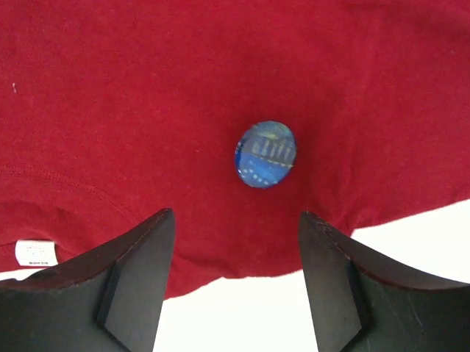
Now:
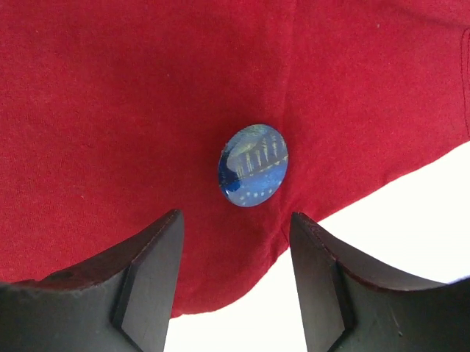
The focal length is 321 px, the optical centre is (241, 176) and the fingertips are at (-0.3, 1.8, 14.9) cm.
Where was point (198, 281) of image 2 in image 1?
[264, 245]
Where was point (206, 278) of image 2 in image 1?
[270, 244]
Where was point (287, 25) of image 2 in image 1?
[371, 43]
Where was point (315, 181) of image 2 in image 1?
[379, 183]
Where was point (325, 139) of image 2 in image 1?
[394, 144]
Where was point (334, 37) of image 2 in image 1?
[411, 57]
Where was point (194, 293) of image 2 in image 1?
[260, 256]
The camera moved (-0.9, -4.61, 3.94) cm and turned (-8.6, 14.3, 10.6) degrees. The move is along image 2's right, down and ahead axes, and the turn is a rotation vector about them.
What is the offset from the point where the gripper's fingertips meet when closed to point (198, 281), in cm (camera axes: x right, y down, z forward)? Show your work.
Same point in image 1: (264, 245)
Lens distortion: small
With the camera's turn undone = (264, 245) rotated by (8.6, -14.3, -10.6) degrees = (192, 198)
Shift in y = 198 - 281 = -83 px
Pixels from centre = 198 - 176 = 22 px
Depth = (focal length * move down - pixels from centre * move ahead) / shift = (321 * (-4.61) - 22 * 3.94) / (-83) = (-1479.81 - 86.68) / (-83) = -1566.49 / (-83) = 18.9 cm
Right of the camera = (x - centre x) * depth / focal length = (198 - 241) * 18.9 / 321 = -2.5 cm
Down from the camera = (y - centre y) * depth / focal length = (281 - 176) * 18.9 / 321 = 6.2 cm
From the fingertips = (right, down, depth) - fingertips = (-2.5, 6.2, 18.9) - (-0.3, 1.8, 14.9) = (-2.2, 4.4, 4.0) cm
Would closing now pinch that exact spot? no
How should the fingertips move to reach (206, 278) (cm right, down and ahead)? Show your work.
Same point in image 1: (270, 244)
Lens distortion: small
With the camera's turn undone = (270, 244) rotated by (8.6, -14.3, -10.6) degrees = (197, 196)
Shift in y = 196 - 278 = -82 px
Pixels from centre = 196 - 176 = 20 px
Depth = (focal length * move down - pixels from centre * move ahead) / shift = (321 * (-4.61) - 20 * 3.94) / (-82) = (-1479.81 - 78.8) / (-82) = -1558.61 / (-82) = 19.0 cm
Right of the camera = (x - centre x) * depth / focal length = (206 - 241) * 19.0 / 321 = -2.1 cm
Down from the camera = (y - centre y) * depth / focal length = (278 - 176) * 19.0 / 321 = 6.0 cm
From the fingertips = (right, down, depth) - fingertips = (-2.1, 6.0, 19.0) - (-0.3, 1.8, 14.9) = (-1.8, 4.2, 4.1) cm
Would closing now pinch that exact spot? no
